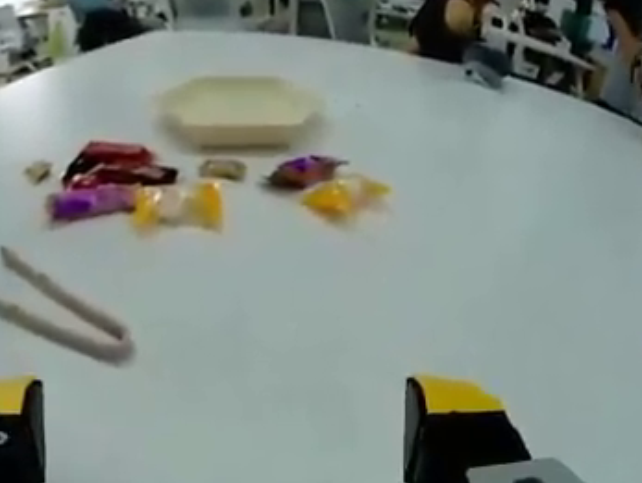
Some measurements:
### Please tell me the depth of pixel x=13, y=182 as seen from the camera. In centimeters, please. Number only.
31.1

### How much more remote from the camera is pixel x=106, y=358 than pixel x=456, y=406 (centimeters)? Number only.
9.6

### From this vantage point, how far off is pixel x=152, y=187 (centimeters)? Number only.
30.5

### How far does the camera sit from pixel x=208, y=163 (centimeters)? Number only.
36.8

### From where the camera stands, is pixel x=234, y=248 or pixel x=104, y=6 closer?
pixel x=234, y=248

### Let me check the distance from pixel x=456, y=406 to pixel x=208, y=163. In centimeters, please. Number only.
33.2

